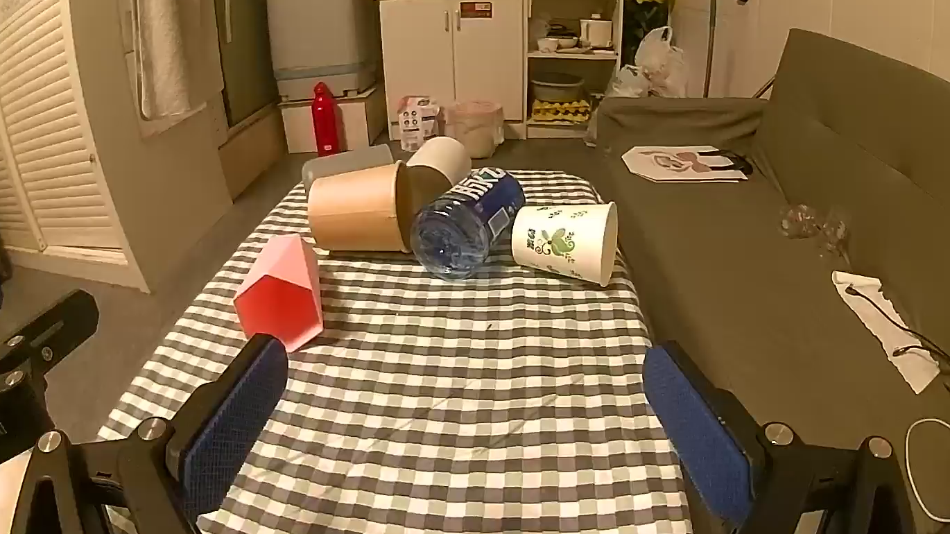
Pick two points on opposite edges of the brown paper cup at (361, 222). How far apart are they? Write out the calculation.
Physical size ≈ 7.4 cm
Edges: (361, 170), (361, 251)
Size in pixels = 251 - 170 = 81 px
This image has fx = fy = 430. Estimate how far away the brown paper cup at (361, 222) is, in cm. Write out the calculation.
Distance from the camera = focal length · physical size / size in pixels = 430 · 7.4 / 81 = 39.3 cm
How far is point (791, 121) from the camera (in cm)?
89.2
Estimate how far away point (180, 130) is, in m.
1.268
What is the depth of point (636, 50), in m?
1.985
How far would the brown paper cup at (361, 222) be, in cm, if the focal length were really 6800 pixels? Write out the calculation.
Distance from the camera = focal length · physical size / size in pixels = 6800 · 7.4 / 81 = 621.2 cm
